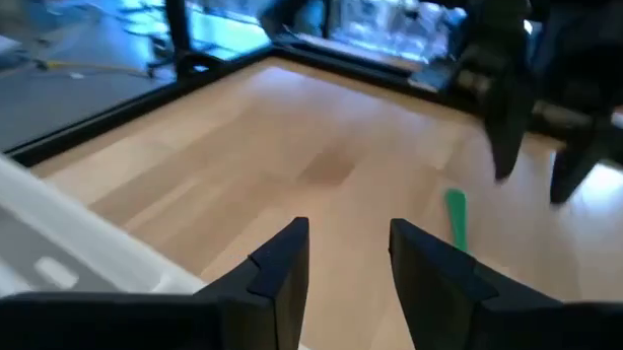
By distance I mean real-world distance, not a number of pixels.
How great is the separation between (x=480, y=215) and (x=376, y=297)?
0.16 m

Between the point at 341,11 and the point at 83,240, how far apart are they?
257.2 cm

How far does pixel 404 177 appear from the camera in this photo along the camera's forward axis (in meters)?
0.39

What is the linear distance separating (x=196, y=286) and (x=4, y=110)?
2.96 m

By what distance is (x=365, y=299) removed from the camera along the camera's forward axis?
260 millimetres

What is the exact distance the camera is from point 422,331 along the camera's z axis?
0.259ft

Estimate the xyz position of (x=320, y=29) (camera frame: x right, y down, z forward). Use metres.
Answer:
(0.061, -1.055, 2.386)

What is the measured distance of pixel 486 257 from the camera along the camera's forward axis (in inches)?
12.00

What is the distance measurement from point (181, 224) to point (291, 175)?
0.430 feet

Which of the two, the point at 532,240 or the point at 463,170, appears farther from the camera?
the point at 463,170

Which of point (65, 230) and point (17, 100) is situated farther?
point (17, 100)

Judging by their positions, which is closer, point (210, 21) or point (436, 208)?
point (436, 208)

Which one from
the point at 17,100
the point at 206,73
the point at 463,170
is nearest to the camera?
the point at 463,170

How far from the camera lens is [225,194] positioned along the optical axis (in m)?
0.34

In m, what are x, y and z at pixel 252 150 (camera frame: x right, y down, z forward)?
(-0.074, -0.030, 0.408)

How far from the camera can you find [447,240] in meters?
0.32

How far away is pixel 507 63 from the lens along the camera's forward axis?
0.868 feet

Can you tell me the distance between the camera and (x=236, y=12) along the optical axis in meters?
3.59

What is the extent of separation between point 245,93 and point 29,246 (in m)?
0.35

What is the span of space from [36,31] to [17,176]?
14.401 ft

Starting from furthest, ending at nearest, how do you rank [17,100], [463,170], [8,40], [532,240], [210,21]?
1. [210,21]
2. [8,40]
3. [17,100]
4. [463,170]
5. [532,240]

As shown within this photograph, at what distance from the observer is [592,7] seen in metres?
0.27

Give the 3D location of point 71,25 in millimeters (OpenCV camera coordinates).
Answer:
(-2712, -1684, 3654)
